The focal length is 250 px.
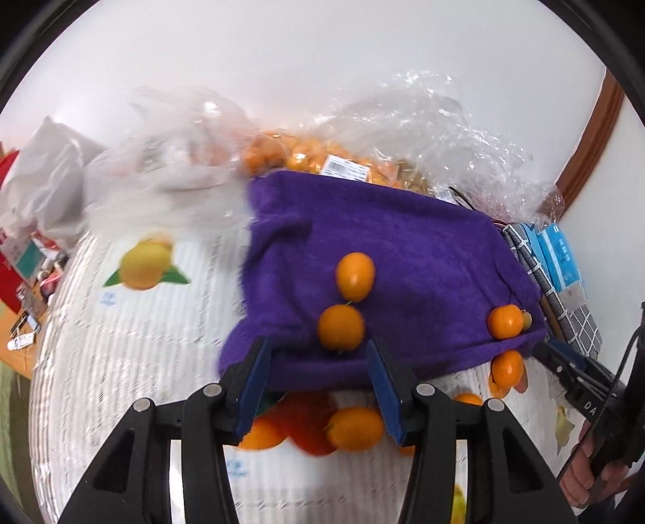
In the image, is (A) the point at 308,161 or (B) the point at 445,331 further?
(A) the point at 308,161

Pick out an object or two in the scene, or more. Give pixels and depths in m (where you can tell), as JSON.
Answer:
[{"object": "purple towel", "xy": [403, 250], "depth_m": 0.265}, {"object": "label", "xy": [346, 167], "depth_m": 0.303}, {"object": "loose fruit", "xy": [355, 428], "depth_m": 0.133}, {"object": "clear plastic bags", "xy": [298, 157]}, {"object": "tablecloth", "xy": [132, 362], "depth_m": 0.140}]

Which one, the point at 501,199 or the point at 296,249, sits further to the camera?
the point at 501,199

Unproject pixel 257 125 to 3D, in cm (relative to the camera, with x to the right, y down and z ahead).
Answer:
(-9.5, -24.1, 32.6)

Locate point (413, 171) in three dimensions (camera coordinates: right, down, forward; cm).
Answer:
(14.2, -16.2, 32.6)

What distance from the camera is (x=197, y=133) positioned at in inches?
5.91

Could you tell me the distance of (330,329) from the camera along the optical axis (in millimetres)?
163

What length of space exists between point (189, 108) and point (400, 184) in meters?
0.276

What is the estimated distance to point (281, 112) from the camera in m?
0.316

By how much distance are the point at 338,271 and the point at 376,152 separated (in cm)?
22.0

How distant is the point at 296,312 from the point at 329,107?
1.057 feet

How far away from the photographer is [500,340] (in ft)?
0.682

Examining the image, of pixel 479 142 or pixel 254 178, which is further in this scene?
pixel 479 142

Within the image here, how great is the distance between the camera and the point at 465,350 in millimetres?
167

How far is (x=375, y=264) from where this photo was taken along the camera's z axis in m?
0.240

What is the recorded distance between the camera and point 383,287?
8.91 inches

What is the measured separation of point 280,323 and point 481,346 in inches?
6.56

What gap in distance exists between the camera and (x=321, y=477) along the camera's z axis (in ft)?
0.419
